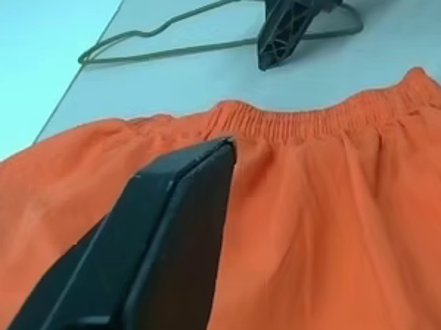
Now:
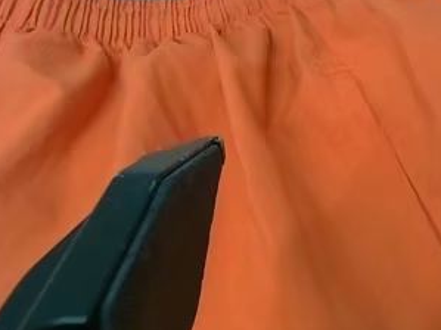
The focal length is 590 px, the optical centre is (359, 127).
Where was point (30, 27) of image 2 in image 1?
[211, 133]
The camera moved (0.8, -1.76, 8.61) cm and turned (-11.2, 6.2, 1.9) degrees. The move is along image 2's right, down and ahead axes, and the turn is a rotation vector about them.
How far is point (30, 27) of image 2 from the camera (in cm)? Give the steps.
Same point in image 1: (211, 133)
Lens distortion: too large to triangulate
Depth ≈ 22.1 cm
